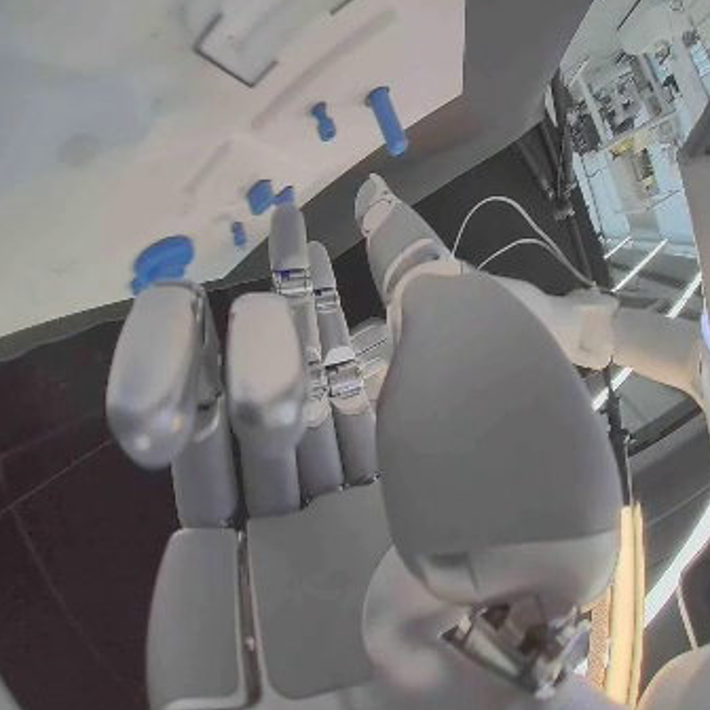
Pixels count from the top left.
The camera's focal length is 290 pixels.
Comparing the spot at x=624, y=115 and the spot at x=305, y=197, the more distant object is the spot at x=624, y=115.
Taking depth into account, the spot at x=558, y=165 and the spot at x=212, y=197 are 0.770 meters apart.
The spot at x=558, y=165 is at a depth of 0.541 meters.
